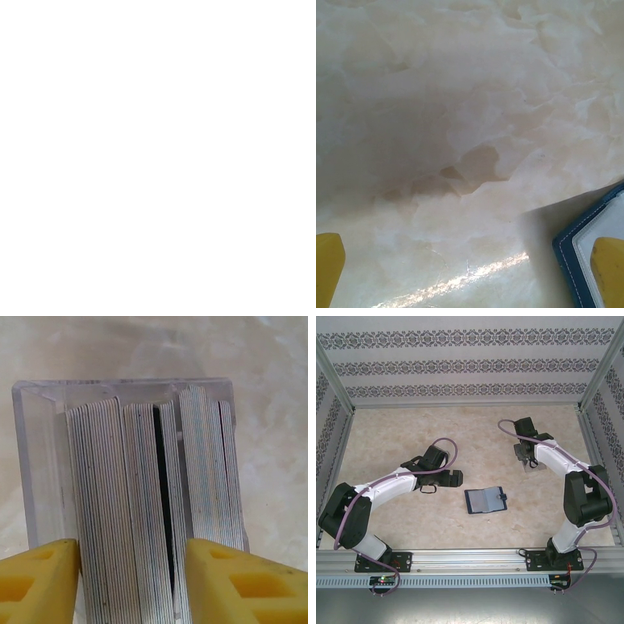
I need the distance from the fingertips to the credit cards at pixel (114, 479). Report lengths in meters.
0.026 metres

